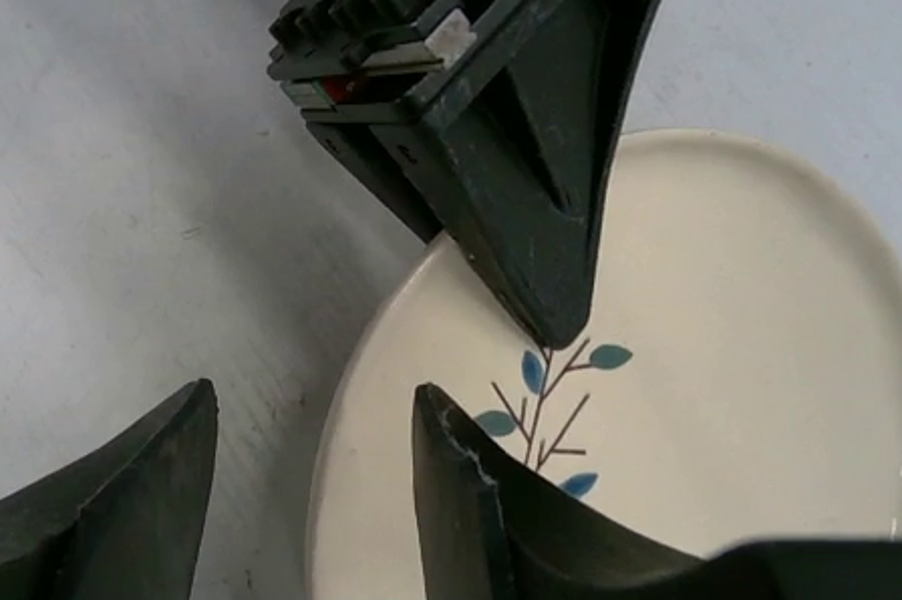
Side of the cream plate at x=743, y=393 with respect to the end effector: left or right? The cream plate at x=743, y=393? right.
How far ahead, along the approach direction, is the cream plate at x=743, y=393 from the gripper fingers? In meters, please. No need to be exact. The cream plate at x=743, y=393: 0.05 meters.
